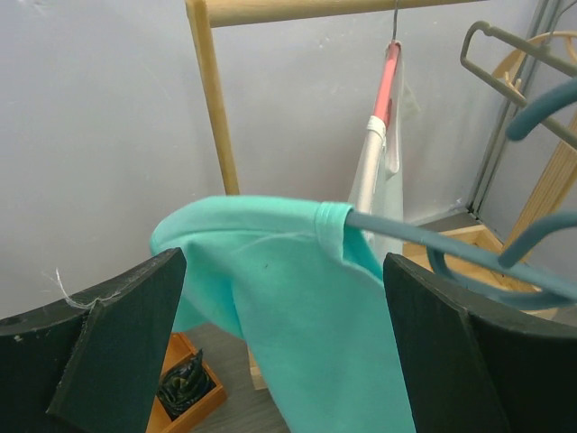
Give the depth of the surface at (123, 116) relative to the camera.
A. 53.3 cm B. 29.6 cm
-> A
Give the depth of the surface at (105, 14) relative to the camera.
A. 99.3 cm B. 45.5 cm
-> B
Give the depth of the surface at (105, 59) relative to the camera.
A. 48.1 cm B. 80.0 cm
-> A
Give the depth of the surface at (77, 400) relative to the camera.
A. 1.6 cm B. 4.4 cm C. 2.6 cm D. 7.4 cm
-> D
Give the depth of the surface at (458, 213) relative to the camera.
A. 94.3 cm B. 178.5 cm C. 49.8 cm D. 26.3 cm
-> A
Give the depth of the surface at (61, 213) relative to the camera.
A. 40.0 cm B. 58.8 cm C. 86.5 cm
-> B
